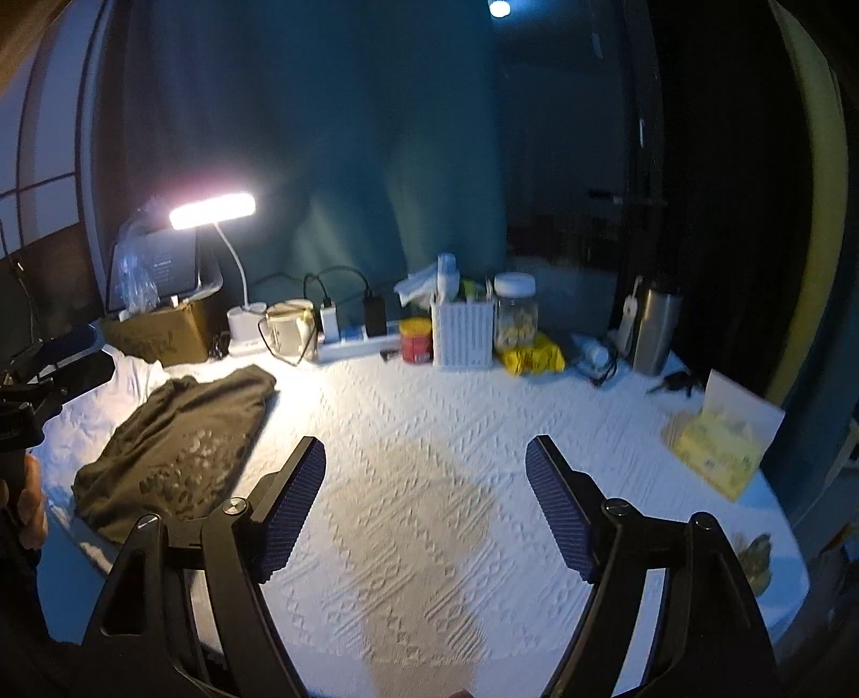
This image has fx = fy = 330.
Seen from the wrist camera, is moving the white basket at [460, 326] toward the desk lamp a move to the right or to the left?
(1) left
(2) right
(1)

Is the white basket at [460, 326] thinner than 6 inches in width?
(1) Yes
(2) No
(1)

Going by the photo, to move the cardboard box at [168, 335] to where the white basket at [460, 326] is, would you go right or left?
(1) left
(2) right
(2)

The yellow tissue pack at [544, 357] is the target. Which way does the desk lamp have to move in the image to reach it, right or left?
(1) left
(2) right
(2)

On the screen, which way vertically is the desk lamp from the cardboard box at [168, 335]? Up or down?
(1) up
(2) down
(1)

